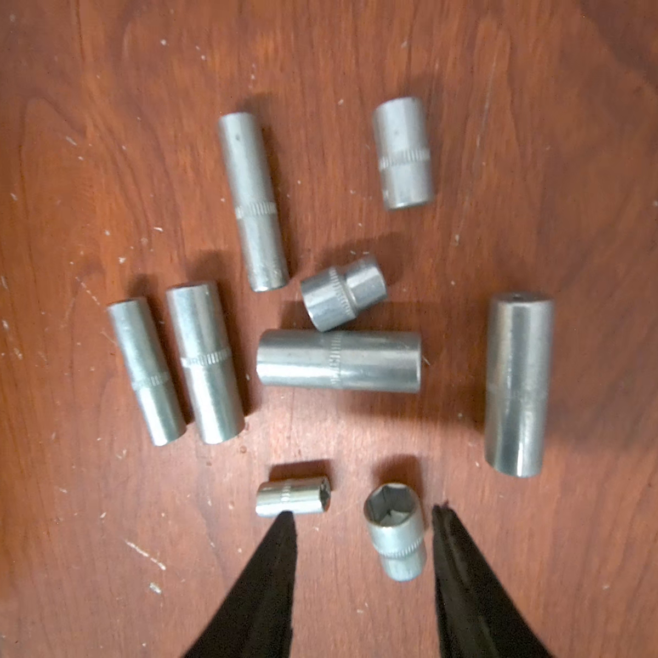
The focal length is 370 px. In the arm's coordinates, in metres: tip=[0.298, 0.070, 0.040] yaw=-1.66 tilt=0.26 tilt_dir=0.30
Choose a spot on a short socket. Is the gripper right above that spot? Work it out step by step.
Short socket: pixel (396, 538)
Going straight down, the gripper lands at: (384, 464)
Gap right in the image ≈ 0.005 m
Gap up in the image ≈ -0.012 m
Image right, in the arm's axes = (cos(yaw), sin(yaw)) = (cos(-1.66), sin(-1.66)) = (-0.089, -0.996)
Image up, in the arm's axes = (-sin(yaw), cos(yaw)) = (0.996, -0.089)
Move = gap right × image right + gap up × image up = 0.005 × (-0.089, -0.996) + (-0.012) × (0.996, -0.089) = (-0.012, -0.004) m
Goal = tip + move = (0.298, 0.070) + (-0.012, -0.004) = (0.286, 0.066) m
Distance to move = √((-0.012)² + (-0.004)²) = 0.013 m
Lined up (within 0.02 m)? 0.013 < 0.02, so yes
